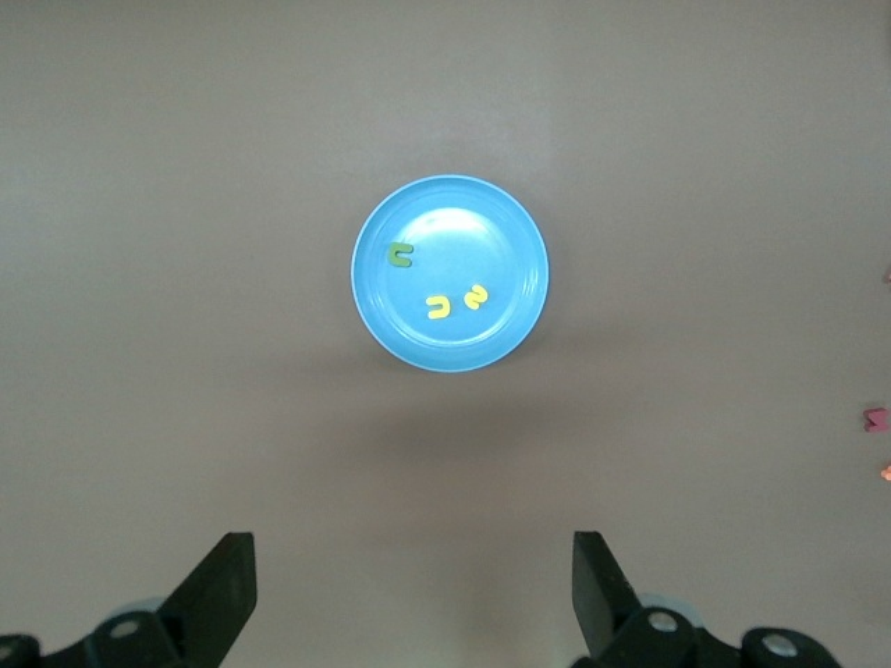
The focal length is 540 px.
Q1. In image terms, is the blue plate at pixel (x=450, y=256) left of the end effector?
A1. no

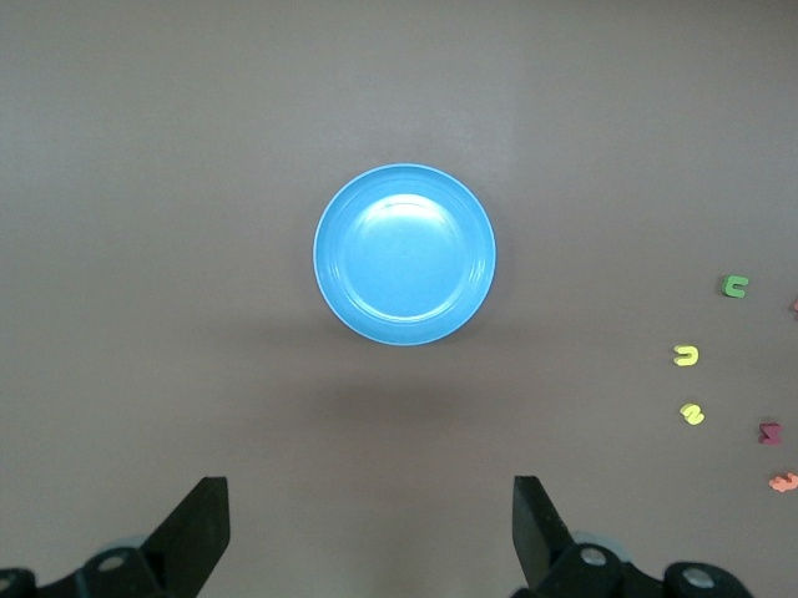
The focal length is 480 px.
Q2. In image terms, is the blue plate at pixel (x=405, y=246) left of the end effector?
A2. no

